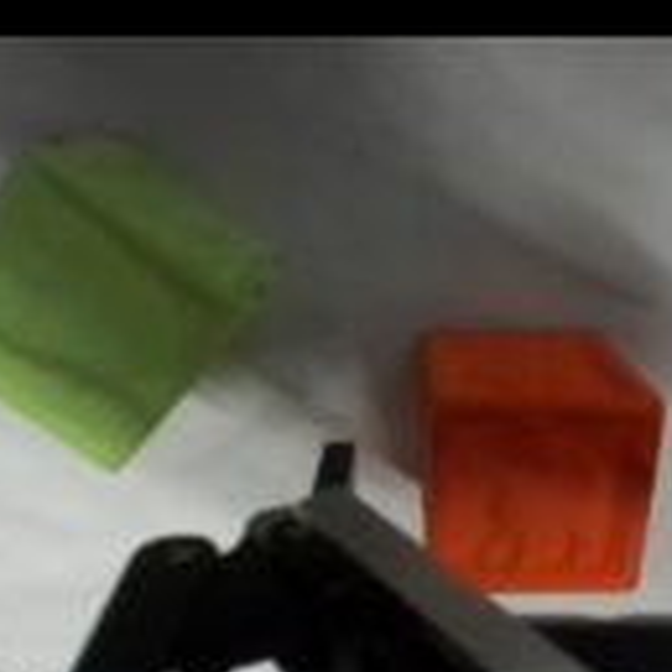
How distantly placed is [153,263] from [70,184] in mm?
21

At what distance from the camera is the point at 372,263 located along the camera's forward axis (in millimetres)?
184

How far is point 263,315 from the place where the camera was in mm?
192

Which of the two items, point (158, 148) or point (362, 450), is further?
point (362, 450)

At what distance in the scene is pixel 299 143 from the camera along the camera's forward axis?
0.579ft

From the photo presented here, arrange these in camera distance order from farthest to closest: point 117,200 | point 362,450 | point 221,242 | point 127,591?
point 362,450, point 221,242, point 117,200, point 127,591

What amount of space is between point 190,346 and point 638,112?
0.430 ft

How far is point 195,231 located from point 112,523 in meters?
0.12

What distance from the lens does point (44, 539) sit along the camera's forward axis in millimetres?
222

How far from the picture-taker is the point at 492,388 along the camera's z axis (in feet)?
0.48

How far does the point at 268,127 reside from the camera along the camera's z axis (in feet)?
0.58

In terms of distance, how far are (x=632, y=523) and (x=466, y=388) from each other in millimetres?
53

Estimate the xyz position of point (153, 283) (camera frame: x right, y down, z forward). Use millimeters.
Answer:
(-38, -11, 140)

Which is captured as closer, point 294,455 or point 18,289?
point 18,289

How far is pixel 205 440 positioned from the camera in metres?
0.21

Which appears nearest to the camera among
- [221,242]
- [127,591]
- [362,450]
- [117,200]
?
[127,591]

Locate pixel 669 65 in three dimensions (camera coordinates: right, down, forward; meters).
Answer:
(0.087, -0.071, 0.162)

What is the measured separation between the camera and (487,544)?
0.15 metres

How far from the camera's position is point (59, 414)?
0.15 m

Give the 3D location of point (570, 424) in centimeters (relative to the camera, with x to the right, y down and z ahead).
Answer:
(5.4, 2.0, 14.0)

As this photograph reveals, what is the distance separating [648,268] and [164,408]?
0.14 m

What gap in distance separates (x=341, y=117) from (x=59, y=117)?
2.96 inches

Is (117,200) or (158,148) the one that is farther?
(158,148)
